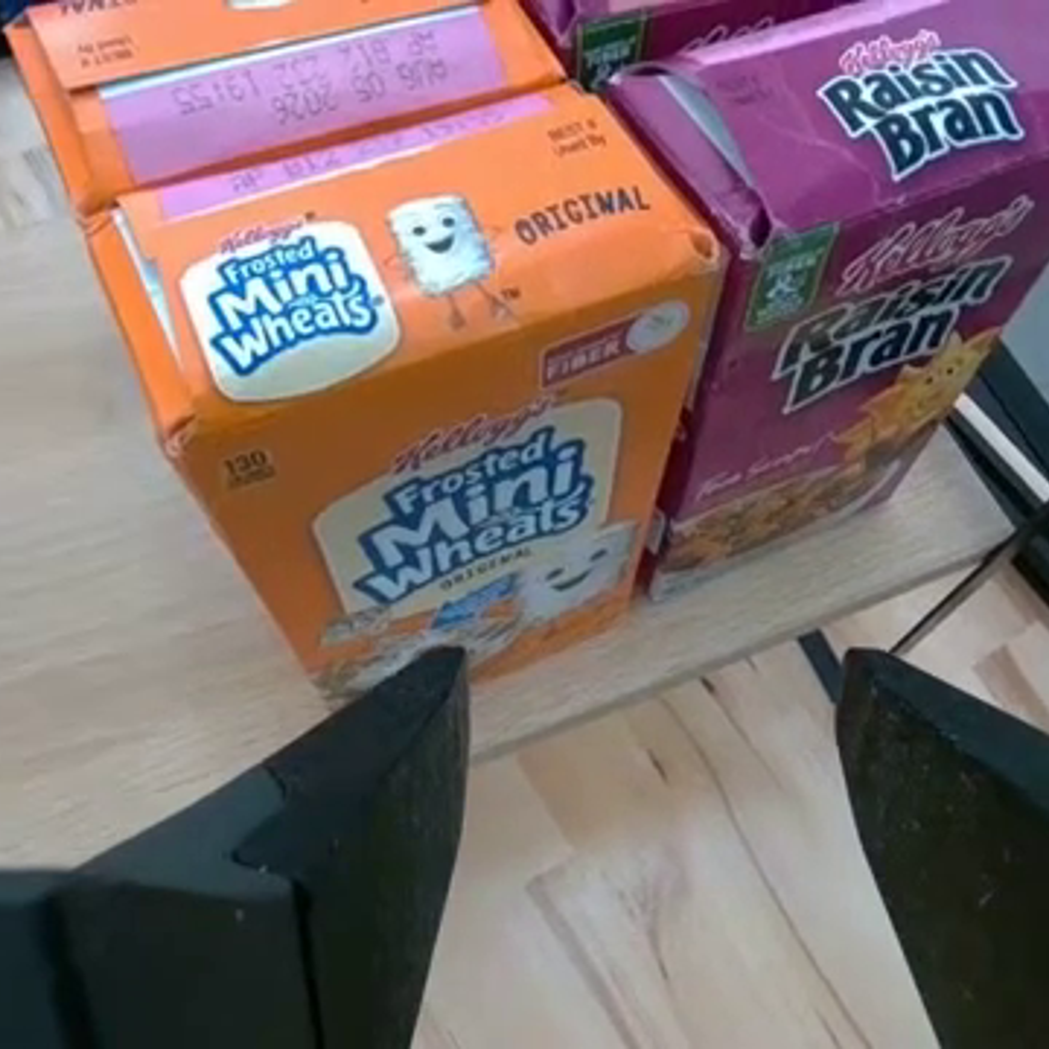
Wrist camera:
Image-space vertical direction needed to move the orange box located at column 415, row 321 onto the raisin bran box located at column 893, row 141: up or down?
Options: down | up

up

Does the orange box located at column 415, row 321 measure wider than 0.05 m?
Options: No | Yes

Yes

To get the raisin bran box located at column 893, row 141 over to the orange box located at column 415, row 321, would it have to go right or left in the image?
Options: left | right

left

